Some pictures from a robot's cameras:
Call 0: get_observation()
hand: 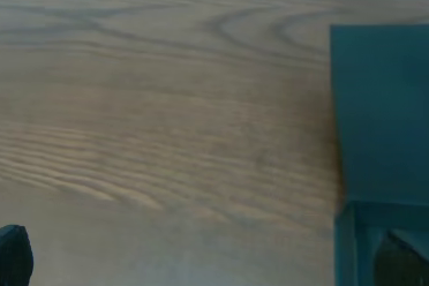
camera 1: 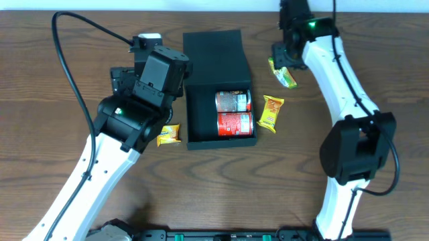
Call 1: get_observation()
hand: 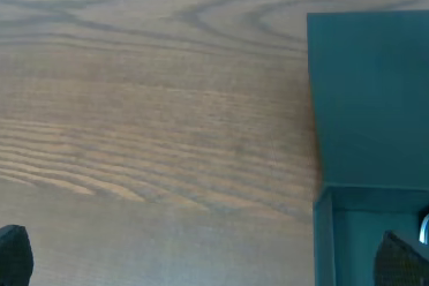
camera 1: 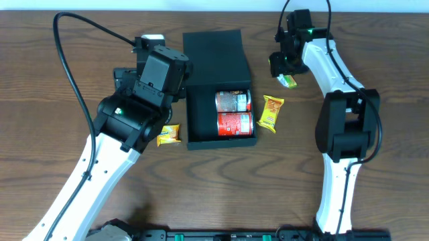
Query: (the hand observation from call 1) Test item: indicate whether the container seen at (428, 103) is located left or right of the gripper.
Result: right
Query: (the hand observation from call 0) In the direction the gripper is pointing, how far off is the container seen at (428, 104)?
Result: 28.3cm
